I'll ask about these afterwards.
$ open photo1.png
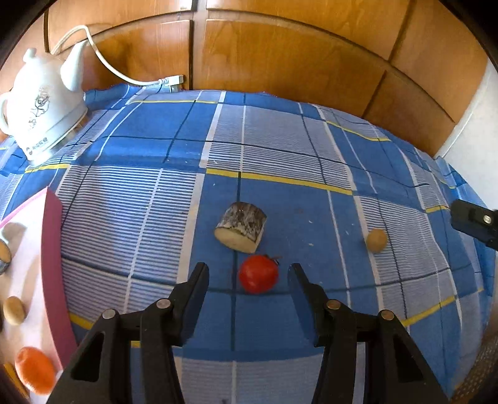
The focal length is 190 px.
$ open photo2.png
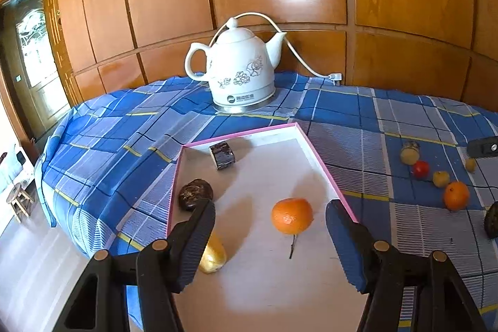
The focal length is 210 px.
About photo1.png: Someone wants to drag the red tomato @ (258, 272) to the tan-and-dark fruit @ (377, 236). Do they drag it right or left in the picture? right
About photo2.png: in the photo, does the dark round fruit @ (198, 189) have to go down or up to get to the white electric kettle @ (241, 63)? up
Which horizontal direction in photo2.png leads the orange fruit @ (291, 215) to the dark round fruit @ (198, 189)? left
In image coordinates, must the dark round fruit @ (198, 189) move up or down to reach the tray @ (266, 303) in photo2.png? down
